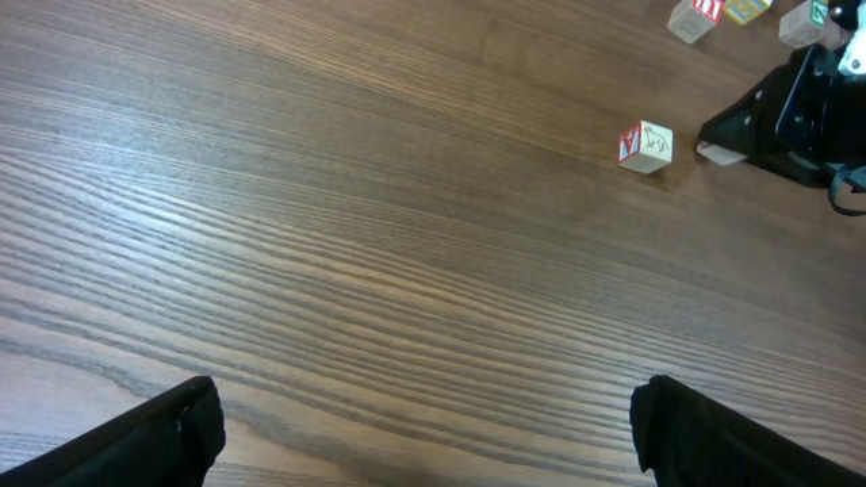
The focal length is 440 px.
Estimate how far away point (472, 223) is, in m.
0.330
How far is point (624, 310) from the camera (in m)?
0.347
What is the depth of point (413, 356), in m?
0.300
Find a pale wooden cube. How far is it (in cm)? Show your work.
Position in the image: (647, 140)
Endpoints: (646, 122), (646, 172)
Size in pixels = 172 − 122 = 50 px
Real size ≈ 4.1 cm
Depth = focal length × real size / size in pixels = 440 × 4.1 / 50 = 36.1 cm
